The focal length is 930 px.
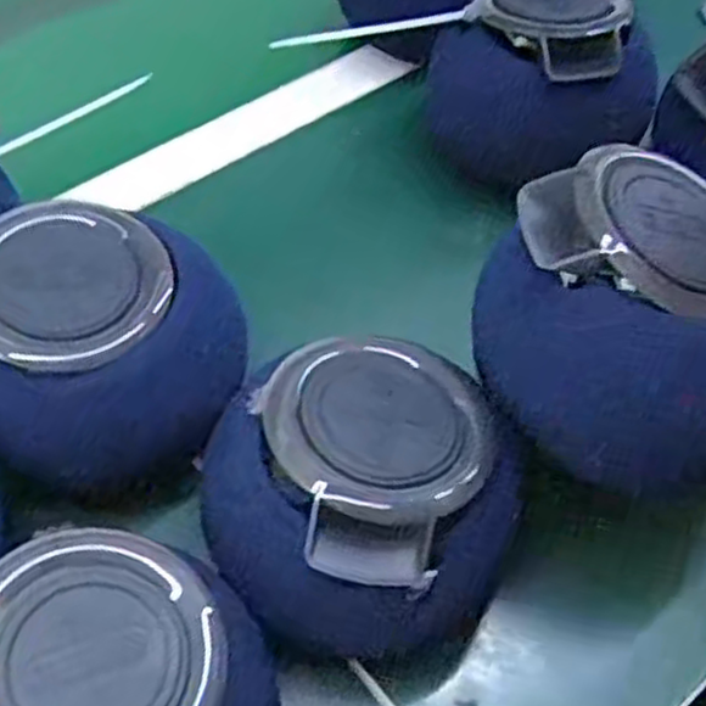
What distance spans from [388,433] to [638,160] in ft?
0.517

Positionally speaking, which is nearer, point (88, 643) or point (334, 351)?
point (88, 643)

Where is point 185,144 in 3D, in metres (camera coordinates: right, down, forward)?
(-0.122, -0.152, 0.671)

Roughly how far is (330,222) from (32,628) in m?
0.347

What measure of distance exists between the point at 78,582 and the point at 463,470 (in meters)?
0.144

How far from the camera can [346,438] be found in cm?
35.5

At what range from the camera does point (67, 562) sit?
328 mm

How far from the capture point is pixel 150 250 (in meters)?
0.425

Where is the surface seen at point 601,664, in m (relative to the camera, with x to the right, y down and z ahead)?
(0.112, 0.140, 0.424)

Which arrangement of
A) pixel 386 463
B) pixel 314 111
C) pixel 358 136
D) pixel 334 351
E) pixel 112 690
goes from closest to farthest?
pixel 112 690 → pixel 386 463 → pixel 334 351 → pixel 358 136 → pixel 314 111

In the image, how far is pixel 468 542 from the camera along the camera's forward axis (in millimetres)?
414

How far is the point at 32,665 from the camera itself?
30.7 cm

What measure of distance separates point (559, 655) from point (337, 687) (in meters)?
0.102

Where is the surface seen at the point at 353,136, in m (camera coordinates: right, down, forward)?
(0.000, -0.140, 0.594)

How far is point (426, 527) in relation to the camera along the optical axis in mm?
344

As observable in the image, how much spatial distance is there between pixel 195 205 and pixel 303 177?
0.071 m

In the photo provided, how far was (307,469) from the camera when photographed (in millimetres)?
346

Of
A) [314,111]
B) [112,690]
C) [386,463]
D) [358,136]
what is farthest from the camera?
[314,111]

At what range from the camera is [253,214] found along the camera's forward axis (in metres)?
0.591

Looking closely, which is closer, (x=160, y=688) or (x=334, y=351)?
(x=160, y=688)

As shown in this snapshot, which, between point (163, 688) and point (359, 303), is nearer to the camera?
point (163, 688)

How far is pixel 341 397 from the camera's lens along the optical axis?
368 millimetres

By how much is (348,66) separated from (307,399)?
377mm
